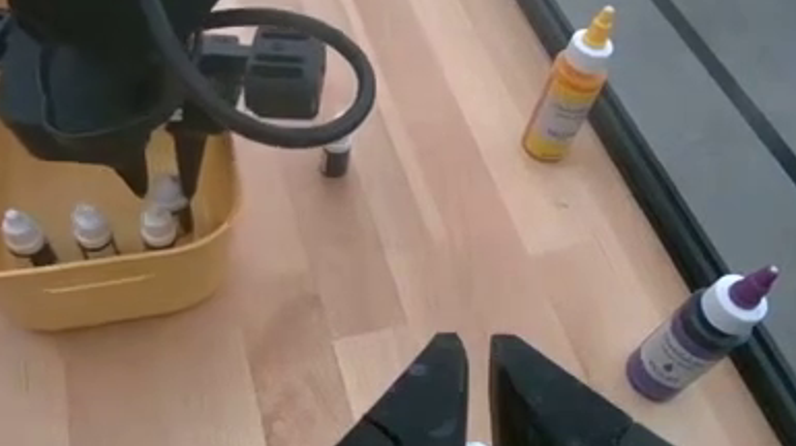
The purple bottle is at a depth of 34.9 cm.
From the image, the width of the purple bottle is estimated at 3.4 cm.
